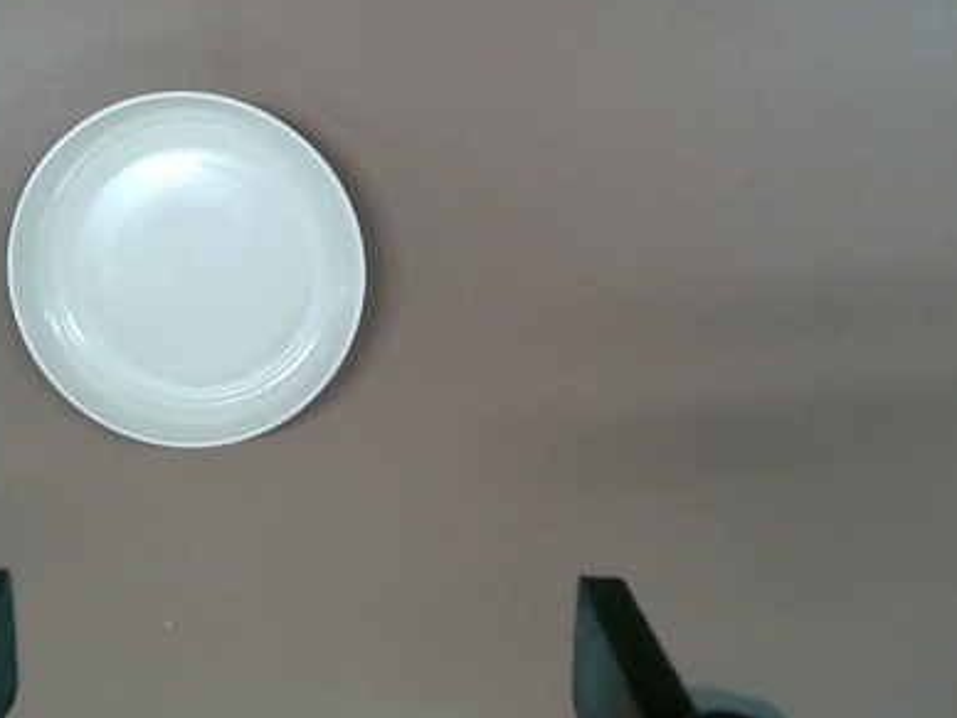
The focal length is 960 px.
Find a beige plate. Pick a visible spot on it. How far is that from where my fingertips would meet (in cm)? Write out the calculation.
Where the fingertips would meet: pixel (303, 598), depth ~ 16.4 cm
Beige plate: pixel (188, 272), depth ~ 54.6 cm
Ahead = object depth - fingertip depth = 54.6 - 16.4 = 38.2 cm
Right of the fingertips ~ -9.1 cm
Down from the fingertips ~ -4.7 cm
Straight-line distance = sqrt(ahead**2 + right**2 + down**2) = sqrt(38.2**2 + (-9.1)**2 + (-4.7)**2) = 39.5 cm
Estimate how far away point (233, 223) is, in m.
0.541
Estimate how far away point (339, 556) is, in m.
0.570
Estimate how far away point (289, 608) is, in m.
0.575
